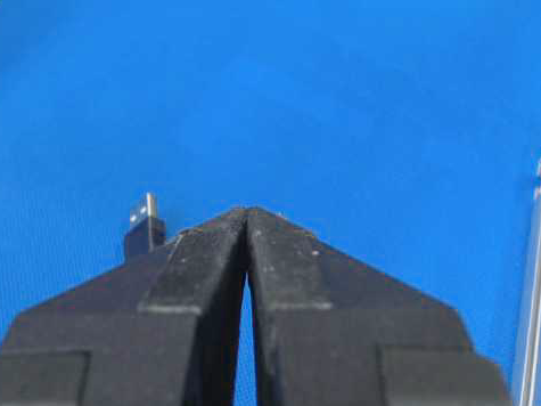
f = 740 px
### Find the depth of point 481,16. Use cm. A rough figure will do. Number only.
41

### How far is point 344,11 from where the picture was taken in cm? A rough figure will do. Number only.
39

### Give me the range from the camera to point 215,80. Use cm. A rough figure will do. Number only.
33

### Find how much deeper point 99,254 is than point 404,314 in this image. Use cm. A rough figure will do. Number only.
17

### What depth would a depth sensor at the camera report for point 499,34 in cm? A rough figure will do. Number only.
41

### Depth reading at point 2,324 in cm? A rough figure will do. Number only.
24

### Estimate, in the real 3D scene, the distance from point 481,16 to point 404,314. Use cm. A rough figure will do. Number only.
35

